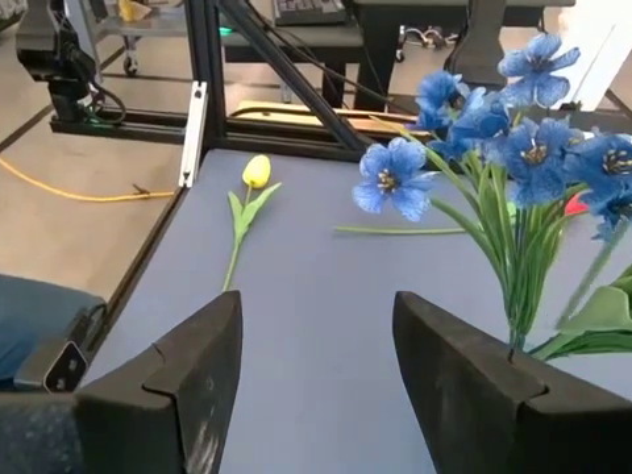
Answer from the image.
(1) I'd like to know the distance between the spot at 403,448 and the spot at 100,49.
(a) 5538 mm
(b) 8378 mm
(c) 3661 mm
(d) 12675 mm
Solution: (c)
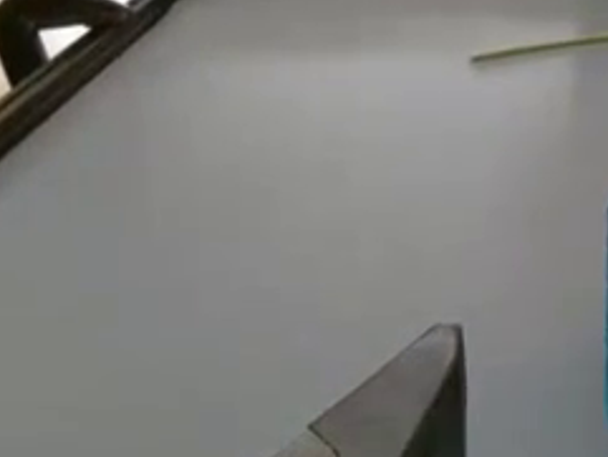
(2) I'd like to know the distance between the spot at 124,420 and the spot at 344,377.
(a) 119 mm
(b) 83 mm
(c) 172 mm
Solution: (b)
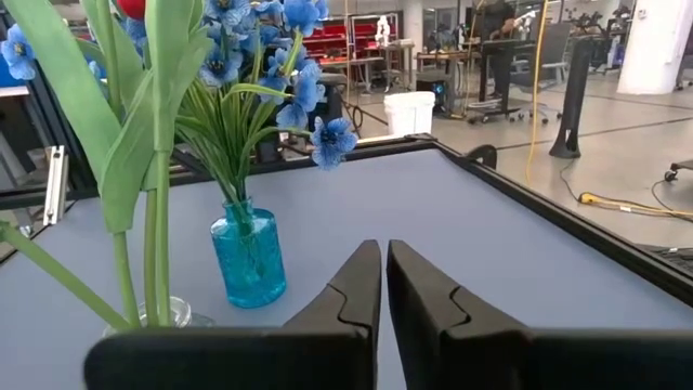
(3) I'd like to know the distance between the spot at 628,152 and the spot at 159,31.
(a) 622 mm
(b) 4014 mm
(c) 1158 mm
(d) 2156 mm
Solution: (b)
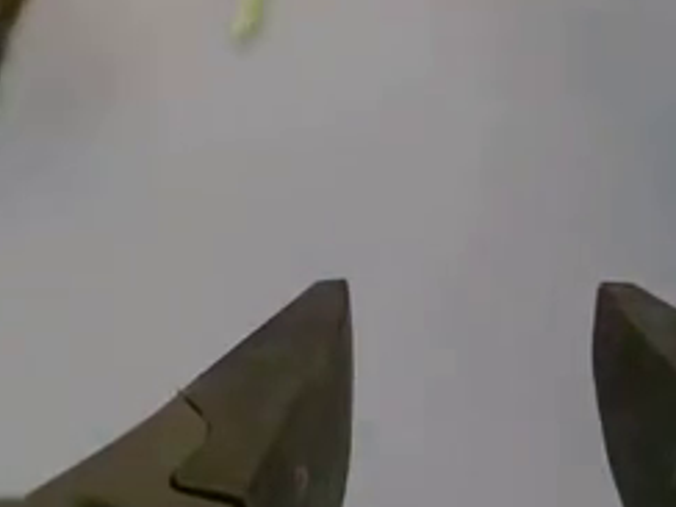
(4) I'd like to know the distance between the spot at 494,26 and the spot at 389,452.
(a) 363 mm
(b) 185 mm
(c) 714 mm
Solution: (b)
